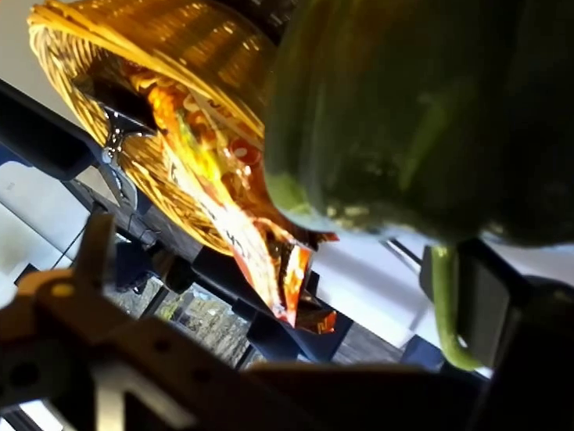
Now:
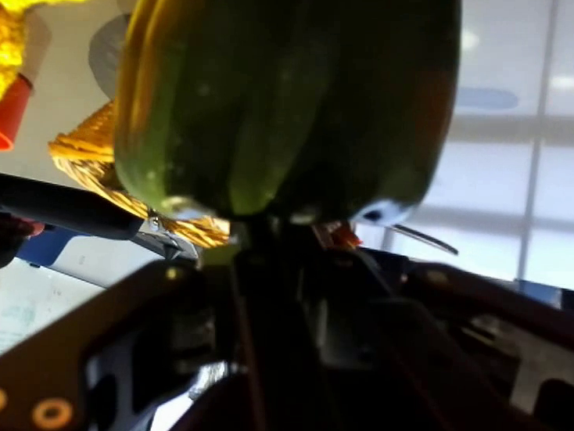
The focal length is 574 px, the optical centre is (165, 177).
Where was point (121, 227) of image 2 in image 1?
[62, 166]
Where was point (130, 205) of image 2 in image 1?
[92, 123]
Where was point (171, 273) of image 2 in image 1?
on the gripper
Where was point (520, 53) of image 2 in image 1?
out of view
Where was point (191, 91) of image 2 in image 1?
moved
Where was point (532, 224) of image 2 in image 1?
hidden
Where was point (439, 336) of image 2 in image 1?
on the gripper
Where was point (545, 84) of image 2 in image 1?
out of view
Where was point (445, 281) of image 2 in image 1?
on the gripper
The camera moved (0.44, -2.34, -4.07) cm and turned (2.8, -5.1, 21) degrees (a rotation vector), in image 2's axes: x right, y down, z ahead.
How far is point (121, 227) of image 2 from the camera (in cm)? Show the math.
In image 1: (62, 166)
Lens distortion: small
Corrected for the turn = (62, 166) rotated by (-2.8, 5.1, -21) degrees = (121, 221)
Parallax in y = 221 - 227 = -6 px, too small to triangulate
Depth ≈ 227.9 cm
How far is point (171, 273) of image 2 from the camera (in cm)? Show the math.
In image 1: it moves with the camera, so can't triangulate
Depth ≈ 11.9 cm
